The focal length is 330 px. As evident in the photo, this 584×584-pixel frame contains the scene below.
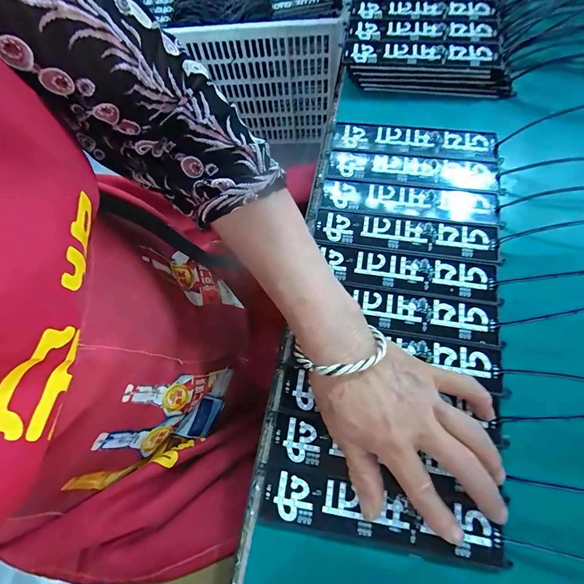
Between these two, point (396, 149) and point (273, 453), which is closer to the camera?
point (273, 453)

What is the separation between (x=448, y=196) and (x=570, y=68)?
0.245 m

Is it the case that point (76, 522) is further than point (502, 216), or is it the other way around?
point (502, 216)

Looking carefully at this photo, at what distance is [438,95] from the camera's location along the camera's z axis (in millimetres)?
401

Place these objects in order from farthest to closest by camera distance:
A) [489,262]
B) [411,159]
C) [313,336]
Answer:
[411,159], [489,262], [313,336]

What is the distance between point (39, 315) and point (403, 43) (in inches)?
18.07

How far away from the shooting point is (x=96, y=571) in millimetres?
276

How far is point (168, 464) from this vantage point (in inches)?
11.20

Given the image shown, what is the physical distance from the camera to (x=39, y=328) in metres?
0.172

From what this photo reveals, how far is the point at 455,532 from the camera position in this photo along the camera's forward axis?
22.8 centimetres

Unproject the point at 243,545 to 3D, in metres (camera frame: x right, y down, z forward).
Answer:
(-0.037, 0.189, 0.246)

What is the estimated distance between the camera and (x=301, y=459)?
25.7cm

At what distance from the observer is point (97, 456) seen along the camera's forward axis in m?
0.250

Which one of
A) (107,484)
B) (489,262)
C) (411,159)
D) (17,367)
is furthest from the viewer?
(411,159)

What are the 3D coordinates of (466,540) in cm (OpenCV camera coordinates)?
(12.3, 17.5, 23.4)

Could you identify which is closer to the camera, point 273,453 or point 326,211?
point 273,453

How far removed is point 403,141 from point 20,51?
333 millimetres

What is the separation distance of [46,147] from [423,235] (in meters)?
0.302

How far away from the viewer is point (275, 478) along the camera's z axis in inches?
10.00

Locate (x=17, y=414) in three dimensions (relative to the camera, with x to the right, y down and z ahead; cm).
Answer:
(-14.4, 6.4, 17.1)

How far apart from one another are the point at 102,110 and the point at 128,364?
0.181 m

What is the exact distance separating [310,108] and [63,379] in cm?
120.2

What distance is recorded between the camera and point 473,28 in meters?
0.410
